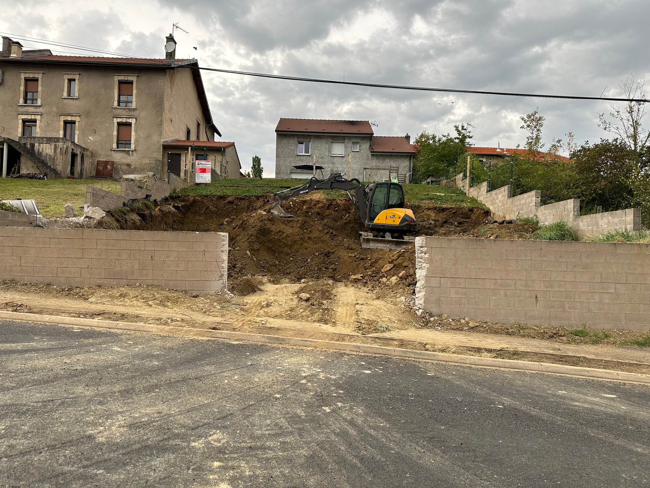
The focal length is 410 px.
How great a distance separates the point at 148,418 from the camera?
4090 mm

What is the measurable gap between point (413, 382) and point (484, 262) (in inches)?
186

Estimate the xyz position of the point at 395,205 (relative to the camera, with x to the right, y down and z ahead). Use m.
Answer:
(3.03, -1.66, 17.48)

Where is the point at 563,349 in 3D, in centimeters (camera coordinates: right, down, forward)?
(467, 207, 803)

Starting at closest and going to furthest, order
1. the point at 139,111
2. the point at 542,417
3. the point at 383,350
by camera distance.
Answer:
the point at 542,417, the point at 383,350, the point at 139,111

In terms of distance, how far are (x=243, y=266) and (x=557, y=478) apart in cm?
1158

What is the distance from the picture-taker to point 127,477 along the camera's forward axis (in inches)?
121

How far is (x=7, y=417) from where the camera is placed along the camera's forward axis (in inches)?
154

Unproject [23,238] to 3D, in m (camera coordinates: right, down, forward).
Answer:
(-7.73, -0.15, 10.52)

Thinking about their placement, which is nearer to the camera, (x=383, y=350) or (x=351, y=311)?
(x=383, y=350)

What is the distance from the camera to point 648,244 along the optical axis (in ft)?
30.0

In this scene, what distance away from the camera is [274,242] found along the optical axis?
1752cm

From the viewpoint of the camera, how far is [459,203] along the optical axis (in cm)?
2277

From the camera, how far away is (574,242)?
9.29m

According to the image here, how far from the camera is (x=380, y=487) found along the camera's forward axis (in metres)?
3.14

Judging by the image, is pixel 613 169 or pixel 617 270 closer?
pixel 617 270

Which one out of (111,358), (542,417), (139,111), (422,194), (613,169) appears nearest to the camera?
(542,417)

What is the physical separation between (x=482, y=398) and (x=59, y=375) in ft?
17.6

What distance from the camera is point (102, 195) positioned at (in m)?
16.2

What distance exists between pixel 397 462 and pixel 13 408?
12.5 feet

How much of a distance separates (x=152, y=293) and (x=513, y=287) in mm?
8573

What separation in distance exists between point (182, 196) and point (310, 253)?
10368 mm

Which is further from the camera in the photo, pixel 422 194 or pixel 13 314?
pixel 422 194
